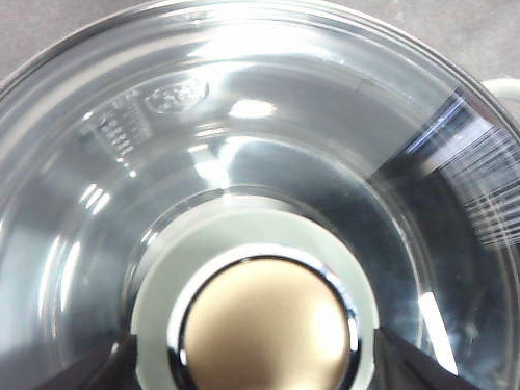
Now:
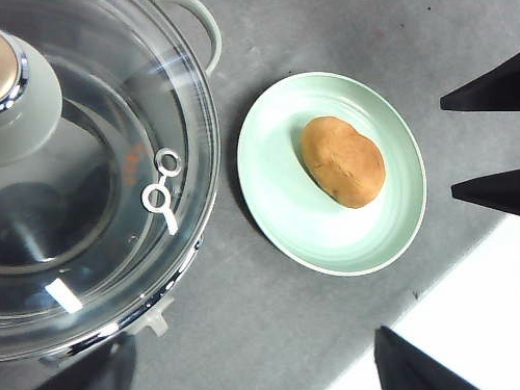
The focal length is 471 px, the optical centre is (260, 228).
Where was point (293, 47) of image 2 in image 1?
out of view
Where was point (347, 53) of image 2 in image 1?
out of view
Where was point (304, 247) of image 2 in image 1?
out of view
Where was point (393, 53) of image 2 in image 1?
out of view
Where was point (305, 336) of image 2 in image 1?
out of view
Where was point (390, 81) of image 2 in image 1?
out of view
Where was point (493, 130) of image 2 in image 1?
out of view
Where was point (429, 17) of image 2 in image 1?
out of view
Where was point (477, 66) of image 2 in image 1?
out of view
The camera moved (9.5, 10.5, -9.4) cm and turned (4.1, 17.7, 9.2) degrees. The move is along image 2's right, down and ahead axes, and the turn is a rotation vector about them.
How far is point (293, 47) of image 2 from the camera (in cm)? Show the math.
Match in image 1: out of view, so can't triangulate
Depth ≈ 49.7 cm
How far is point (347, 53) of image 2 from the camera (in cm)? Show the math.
Match in image 1: out of view, so can't triangulate
Depth ≈ 51.9 cm
